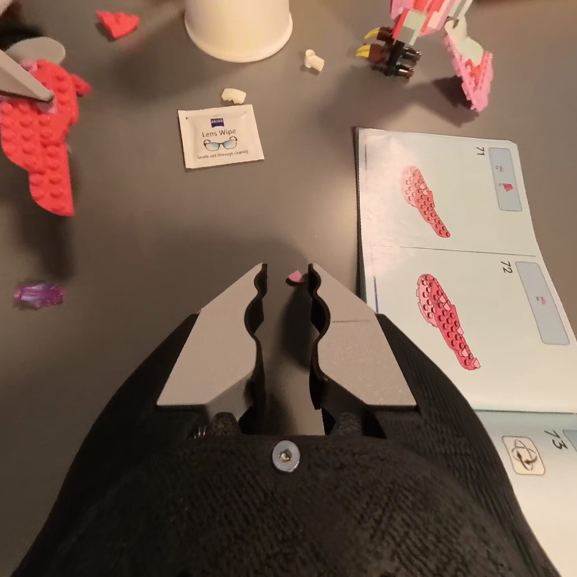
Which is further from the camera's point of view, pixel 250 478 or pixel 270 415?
pixel 270 415

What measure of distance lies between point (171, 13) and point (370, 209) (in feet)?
0.795

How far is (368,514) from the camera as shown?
4.2 centimetres

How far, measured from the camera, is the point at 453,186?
17.8cm

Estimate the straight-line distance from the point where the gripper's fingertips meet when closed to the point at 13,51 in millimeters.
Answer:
223

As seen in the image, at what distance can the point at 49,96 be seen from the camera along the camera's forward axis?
124mm

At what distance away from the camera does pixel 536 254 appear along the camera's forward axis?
0.167 m

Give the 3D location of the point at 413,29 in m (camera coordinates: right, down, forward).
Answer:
(0.089, -0.183, 0.171)

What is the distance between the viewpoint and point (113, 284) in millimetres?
149

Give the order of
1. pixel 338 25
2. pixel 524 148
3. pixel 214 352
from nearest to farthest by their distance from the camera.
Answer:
pixel 214 352 → pixel 524 148 → pixel 338 25

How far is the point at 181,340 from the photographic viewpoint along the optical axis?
0.274 ft

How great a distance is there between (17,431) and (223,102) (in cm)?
24.5

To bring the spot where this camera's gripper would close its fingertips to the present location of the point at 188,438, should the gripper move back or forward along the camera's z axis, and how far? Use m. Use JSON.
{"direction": "back", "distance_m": 0.096}

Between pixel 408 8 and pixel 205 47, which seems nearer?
pixel 408 8

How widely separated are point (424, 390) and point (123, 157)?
0.727 ft

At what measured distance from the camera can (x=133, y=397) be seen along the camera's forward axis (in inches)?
2.58

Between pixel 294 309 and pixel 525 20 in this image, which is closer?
pixel 294 309

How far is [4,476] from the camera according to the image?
12.2 cm

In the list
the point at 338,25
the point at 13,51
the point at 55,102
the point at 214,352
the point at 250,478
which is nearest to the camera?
the point at 250,478

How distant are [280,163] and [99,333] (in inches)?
6.36

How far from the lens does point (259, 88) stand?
7.57 inches

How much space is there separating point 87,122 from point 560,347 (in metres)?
0.348

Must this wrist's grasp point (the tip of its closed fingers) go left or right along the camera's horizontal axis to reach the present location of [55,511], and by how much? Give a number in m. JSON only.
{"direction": "left", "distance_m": 0.044}

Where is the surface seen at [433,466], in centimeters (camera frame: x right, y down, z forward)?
(3.1, 3.8, 5.2)

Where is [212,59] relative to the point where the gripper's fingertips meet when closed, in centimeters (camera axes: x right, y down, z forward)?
(-6.1, -17.2, 4.3)

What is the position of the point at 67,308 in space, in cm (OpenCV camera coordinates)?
(-13.2, 1.2, 14.4)

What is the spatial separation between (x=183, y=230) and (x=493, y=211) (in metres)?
0.219
